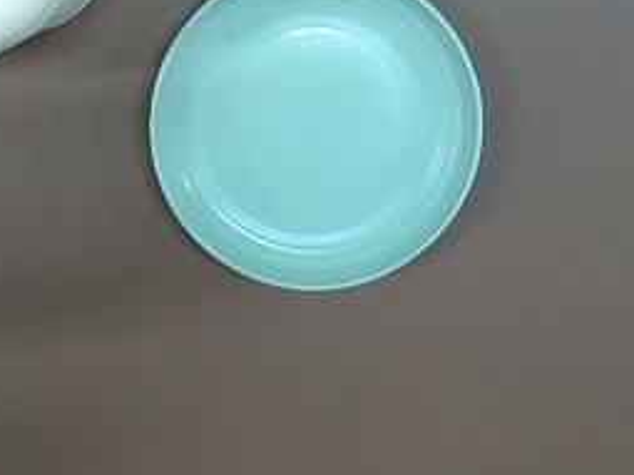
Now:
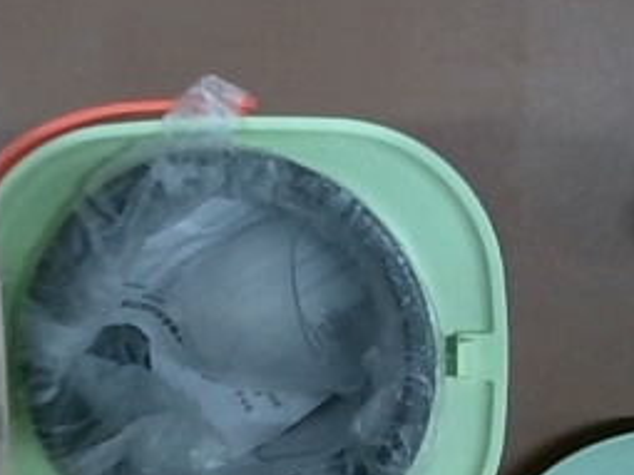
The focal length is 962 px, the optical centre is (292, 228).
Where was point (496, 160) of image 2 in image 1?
out of view
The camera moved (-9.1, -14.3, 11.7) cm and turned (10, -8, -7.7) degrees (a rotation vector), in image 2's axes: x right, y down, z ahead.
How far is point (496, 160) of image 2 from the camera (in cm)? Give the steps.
In image 1: out of view, so can't triangulate
Estimated depth ≈ 47.0 cm
